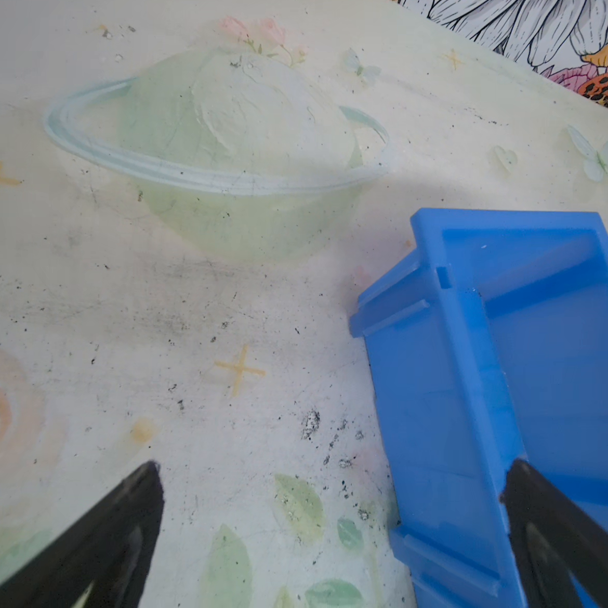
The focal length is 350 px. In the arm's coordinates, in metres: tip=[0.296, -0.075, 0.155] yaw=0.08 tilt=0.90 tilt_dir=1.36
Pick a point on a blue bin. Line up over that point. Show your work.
Blue bin: pixel (516, 366)
Where the gripper would land: (252, 460)
Error right in the picture: about 0.212 m
Error up in the picture: about 0.064 m
Picture right, in the arm's axes = (cos(yaw), sin(yaw)) = (cos(0.08), sin(0.08)) = (0.997, 0.080)
Picture up, in the arm's axes = (-sin(yaw), cos(yaw)) = (-0.080, 0.997)
Move = error right * picture right + error up * picture up = 0.212 * (0.997, 0.080) + 0.064 * (-0.080, 0.997) = (0.206, 0.081) m
Target = tip + move = (0.296, -0.075) + (0.206, 0.081) = (0.502, 0.006) m
Distance to move = sqrt(0.206^2 + 0.081^2) = 0.221 m
Lined up before the move (within 0.02 m)? 0.221 >= 0.02, so no
